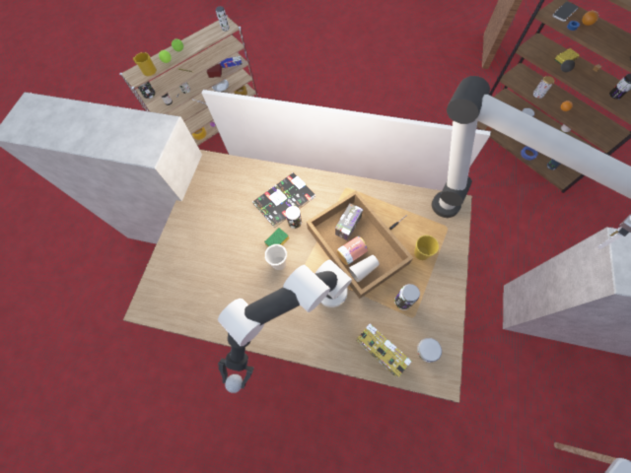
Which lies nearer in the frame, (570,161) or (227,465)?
(570,161)

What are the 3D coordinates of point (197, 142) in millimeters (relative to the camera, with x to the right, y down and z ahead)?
(-946, -756, 2731)

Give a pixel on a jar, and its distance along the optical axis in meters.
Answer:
(294, 217), 1.416 meters

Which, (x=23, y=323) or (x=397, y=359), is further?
(x=23, y=323)

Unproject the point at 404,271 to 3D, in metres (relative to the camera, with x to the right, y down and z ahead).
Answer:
(0.368, 0.144, 1.405)

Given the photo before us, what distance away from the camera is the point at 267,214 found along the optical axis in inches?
59.73

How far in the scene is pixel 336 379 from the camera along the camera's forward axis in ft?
6.577

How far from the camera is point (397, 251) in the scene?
1417 millimetres

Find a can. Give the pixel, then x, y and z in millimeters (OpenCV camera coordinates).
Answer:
(429, 350), at (418, 418, 1249)

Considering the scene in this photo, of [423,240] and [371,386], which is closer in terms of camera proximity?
[423,240]

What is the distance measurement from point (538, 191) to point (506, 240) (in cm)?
48.9

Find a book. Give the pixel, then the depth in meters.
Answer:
(283, 199), 1.544 meters

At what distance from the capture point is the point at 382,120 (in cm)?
154.7

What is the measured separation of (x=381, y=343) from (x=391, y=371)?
100 mm

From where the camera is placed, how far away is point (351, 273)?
139.9 centimetres

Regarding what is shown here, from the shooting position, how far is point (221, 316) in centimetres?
100.5

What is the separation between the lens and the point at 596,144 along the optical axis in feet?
6.726

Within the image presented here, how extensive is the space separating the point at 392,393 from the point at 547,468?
855 millimetres

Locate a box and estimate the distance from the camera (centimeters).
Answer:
(348,222), 142.3 centimeters

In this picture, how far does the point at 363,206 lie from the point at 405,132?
0.426 metres

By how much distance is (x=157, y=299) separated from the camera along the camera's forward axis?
1405 mm
